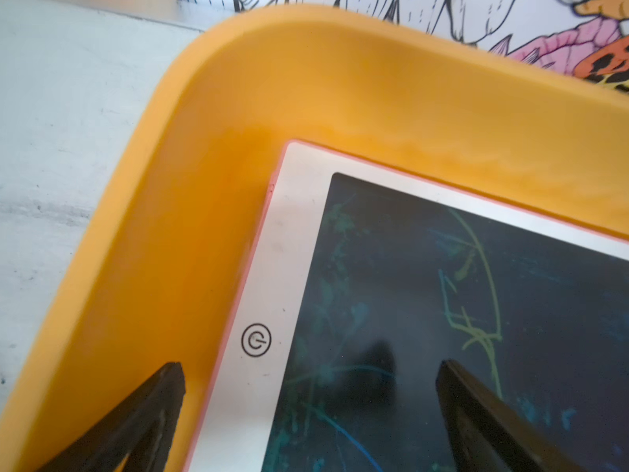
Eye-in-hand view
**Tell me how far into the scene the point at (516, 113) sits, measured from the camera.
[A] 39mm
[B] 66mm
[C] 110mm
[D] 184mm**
C

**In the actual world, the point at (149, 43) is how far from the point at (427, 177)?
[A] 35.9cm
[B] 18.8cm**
B

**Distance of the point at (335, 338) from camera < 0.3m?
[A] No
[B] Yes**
B

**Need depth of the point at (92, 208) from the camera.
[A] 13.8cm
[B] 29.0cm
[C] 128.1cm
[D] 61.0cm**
A

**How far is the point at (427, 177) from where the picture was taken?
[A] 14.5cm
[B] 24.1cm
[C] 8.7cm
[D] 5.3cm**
A

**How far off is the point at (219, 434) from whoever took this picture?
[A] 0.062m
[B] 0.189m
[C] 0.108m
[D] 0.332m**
C

